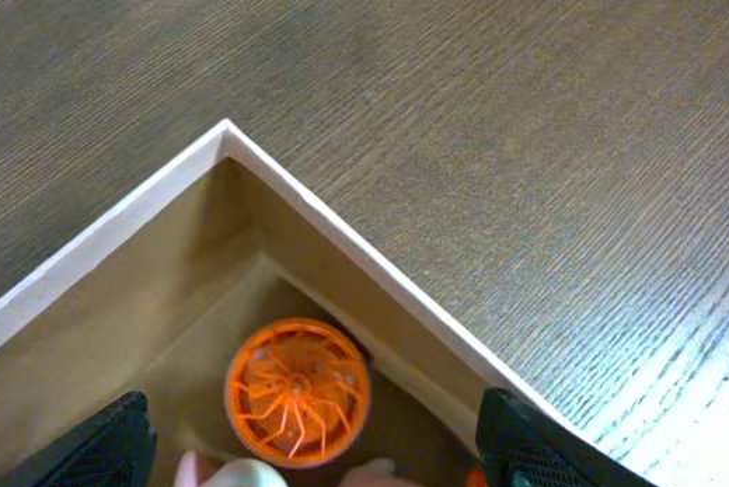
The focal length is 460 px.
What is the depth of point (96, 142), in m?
0.228
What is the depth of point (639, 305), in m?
0.204
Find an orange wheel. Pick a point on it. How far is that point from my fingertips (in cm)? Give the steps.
Where the fingertips would meet: pixel (316, 415), depth: about 9.5 cm
Orange wheel: pixel (297, 388), depth: about 15.6 cm
Ahead = object depth - fingertip depth = 15.6 - 9.5 = 6.1 cm
Right of the fingertips: about -0.7 cm
Down from the fingertips: about 1.2 cm
Distance = sqrt(ahead^2 + right^2 + down^2) = sqrt(6.1^2 + (-0.7)^2 + 1.2^2) = 6.3 cm
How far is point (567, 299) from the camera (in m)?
0.204
